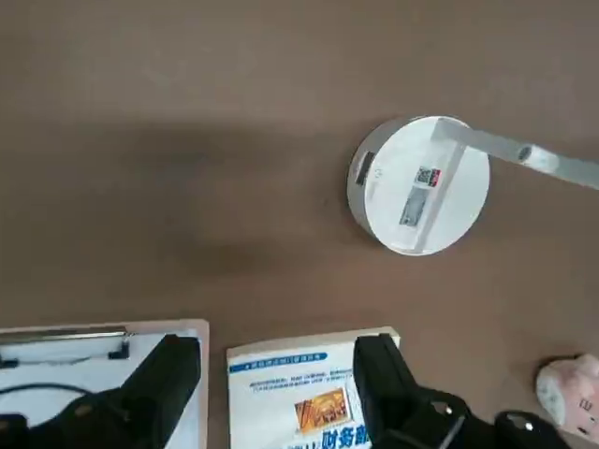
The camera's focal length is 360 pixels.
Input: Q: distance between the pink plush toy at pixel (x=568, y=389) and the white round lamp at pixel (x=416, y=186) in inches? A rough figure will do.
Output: approx. 13 in
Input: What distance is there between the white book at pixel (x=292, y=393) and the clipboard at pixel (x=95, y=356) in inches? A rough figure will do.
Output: approx. 7 in
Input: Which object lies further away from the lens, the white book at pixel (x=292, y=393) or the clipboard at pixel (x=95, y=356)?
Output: the white book
